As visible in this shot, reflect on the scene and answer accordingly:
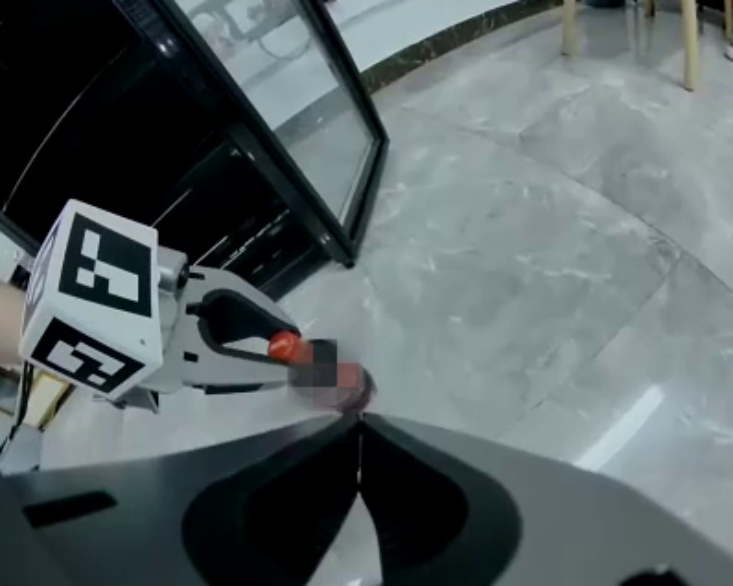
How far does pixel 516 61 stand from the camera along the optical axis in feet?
2.351

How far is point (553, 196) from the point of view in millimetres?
423

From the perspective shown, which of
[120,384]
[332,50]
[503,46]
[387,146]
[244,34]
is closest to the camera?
[120,384]

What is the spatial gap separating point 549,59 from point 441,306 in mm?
962

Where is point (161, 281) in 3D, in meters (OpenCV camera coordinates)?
(-0.139, -0.007, 0.162)

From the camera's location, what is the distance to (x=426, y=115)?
2.374 ft

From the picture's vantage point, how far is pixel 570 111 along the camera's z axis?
0.503 metres

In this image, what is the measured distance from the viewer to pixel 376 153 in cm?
62.4

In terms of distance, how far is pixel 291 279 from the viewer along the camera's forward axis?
22.18 inches

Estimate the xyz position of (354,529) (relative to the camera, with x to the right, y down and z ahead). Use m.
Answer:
(-0.014, 0.306, 0.301)

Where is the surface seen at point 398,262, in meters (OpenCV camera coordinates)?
(0.058, -0.054, 0.493)

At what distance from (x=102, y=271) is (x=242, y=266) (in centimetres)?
48.0

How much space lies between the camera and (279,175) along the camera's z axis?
34.9cm

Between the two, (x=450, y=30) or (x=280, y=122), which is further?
(x=450, y=30)

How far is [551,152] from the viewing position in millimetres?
470

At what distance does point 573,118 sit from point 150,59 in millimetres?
881

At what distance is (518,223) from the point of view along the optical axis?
427 millimetres

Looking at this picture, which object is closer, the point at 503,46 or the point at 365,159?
the point at 365,159

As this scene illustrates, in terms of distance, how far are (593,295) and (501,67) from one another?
0.879 meters

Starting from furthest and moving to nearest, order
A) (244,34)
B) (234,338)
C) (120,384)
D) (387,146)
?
1. (387,146)
2. (244,34)
3. (234,338)
4. (120,384)

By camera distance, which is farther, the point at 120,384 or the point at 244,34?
the point at 244,34

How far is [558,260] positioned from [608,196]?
0.172 meters

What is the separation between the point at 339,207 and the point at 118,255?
0.427 meters
